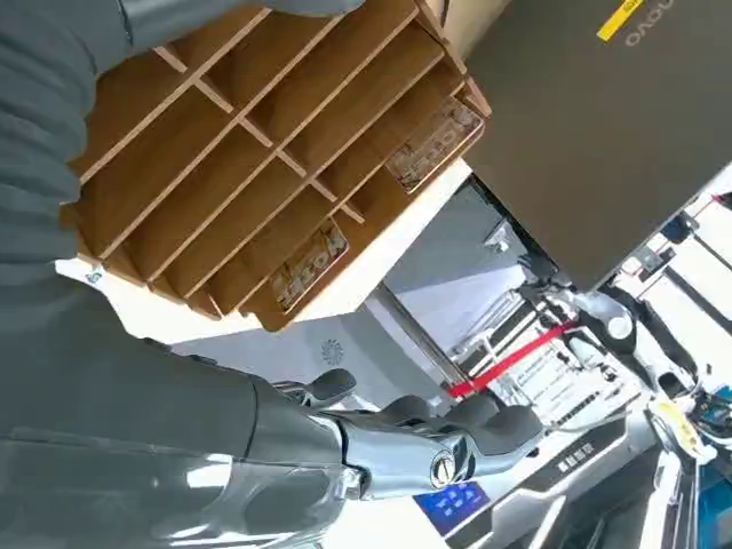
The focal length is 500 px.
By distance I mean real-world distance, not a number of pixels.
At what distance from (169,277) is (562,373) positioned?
607.2 centimetres

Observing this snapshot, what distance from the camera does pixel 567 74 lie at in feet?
1.295

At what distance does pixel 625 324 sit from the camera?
5.941 ft

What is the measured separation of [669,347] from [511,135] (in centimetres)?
179.7

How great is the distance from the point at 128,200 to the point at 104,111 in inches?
1.74

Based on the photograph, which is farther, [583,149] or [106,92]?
[583,149]

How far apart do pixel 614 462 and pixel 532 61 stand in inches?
236.09

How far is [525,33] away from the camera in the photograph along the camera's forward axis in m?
0.432

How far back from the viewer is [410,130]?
29.6cm

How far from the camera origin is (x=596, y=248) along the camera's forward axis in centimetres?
35.8

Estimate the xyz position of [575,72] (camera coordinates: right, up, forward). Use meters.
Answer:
(0.171, 0.165, 0.389)

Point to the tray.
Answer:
[260,150]

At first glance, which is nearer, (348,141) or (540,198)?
(348,141)

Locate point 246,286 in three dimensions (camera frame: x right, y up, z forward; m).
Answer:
(-0.074, -0.008, 0.319)

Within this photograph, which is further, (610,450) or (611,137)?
(610,450)

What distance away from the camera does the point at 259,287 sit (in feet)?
1.058

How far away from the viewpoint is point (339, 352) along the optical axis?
1684 mm

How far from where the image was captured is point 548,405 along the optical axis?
5.789 metres
